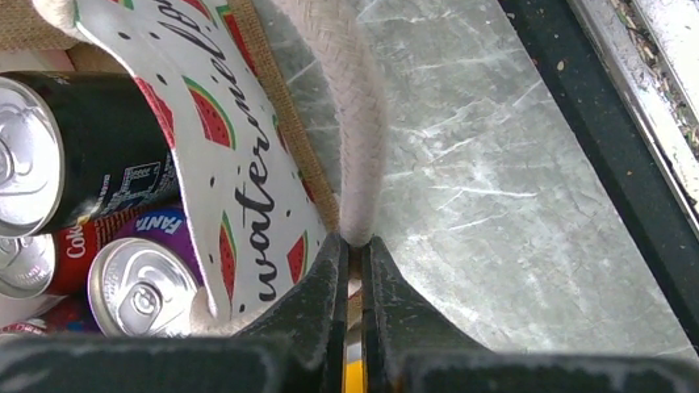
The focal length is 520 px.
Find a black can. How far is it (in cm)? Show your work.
Pixel: (51, 153)
Edges: (41, 73), (70, 225)
Span in pixels = sqrt((70 - 41)^2 + (225 - 73)^2) = 155 px
Physical span ≈ 5.0 cm
Depth = focal length * physical span / span in pixels = 520 * 5.0 / 155 = 16.8 cm
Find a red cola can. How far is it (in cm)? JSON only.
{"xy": [42, 264], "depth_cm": 21.4}
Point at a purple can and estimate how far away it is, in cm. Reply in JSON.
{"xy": [145, 279], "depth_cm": 20.1}
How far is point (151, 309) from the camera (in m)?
0.202
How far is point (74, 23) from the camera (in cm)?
14.5
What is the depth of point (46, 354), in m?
0.034
